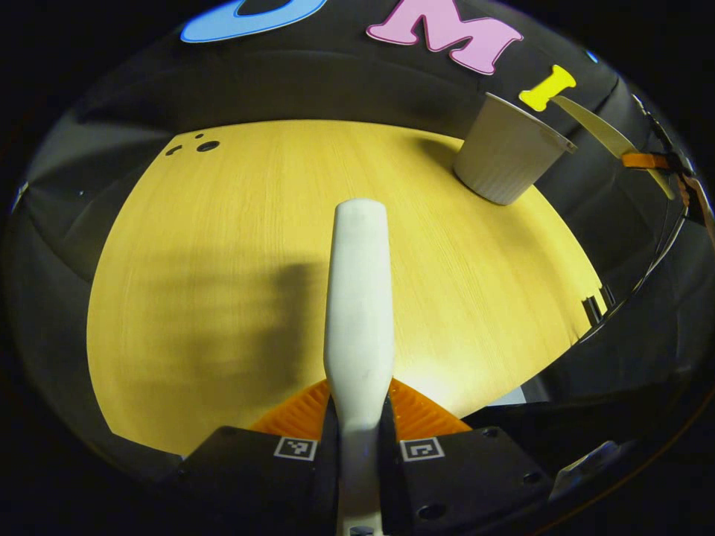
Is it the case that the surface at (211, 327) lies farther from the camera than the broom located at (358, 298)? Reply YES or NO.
YES

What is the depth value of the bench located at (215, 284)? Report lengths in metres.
Close to 0.239 m.

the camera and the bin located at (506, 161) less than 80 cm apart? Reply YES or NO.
YES

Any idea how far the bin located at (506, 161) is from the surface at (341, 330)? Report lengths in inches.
I'd say 17.3 in.

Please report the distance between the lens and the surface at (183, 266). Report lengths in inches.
Somewhere near 9.4 in.

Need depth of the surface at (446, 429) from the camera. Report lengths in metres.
That's 0.073 m.

